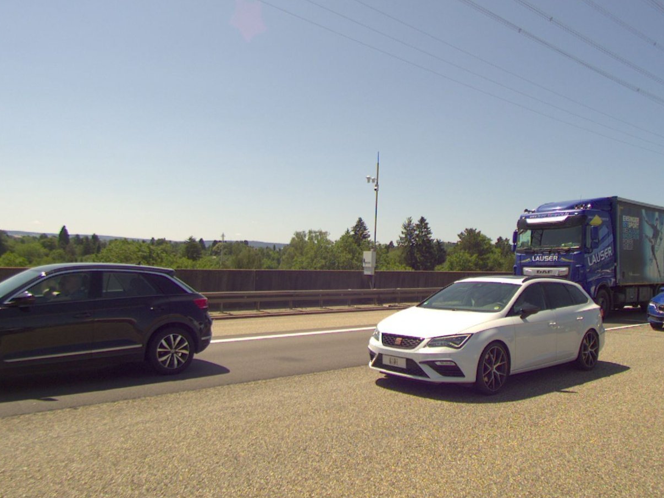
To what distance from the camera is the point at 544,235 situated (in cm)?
1891

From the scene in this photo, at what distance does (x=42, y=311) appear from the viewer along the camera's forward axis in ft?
21.9

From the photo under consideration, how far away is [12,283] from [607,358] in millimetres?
9185

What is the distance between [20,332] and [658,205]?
68.5 ft

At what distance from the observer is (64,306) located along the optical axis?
6803 mm

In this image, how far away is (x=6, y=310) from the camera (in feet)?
21.2

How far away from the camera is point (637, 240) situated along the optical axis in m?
18.7

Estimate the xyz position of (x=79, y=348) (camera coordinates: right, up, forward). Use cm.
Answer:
(-318, -121, 689)

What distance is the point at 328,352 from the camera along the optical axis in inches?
388

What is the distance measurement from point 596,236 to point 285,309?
33.0ft

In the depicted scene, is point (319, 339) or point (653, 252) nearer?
point (319, 339)

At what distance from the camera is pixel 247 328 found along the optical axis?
13.5m

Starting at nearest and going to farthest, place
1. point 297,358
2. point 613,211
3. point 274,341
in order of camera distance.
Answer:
point 297,358, point 274,341, point 613,211

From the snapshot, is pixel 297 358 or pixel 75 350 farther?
pixel 297 358

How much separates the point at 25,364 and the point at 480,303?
20.7 ft

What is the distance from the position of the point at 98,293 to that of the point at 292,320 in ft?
26.1

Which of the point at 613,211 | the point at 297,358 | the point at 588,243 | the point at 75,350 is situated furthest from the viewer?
the point at 613,211

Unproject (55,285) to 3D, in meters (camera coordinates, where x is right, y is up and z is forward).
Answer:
(-4.00, -0.51, 7.97)

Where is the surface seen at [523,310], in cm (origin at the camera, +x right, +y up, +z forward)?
(249, -77, 705)

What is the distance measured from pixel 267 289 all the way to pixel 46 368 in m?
12.5

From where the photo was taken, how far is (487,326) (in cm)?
659

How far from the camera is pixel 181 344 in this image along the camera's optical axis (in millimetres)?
8397

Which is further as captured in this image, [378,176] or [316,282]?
[378,176]
